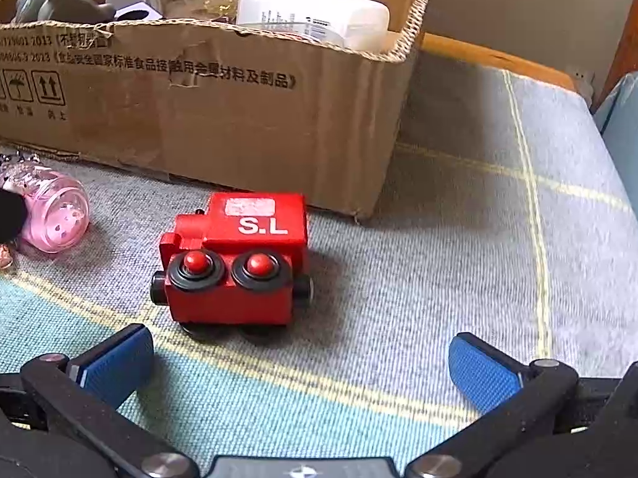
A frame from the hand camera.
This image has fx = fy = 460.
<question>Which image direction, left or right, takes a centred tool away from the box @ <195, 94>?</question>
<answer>right</answer>
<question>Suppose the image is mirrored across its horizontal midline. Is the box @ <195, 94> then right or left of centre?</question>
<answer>left</answer>
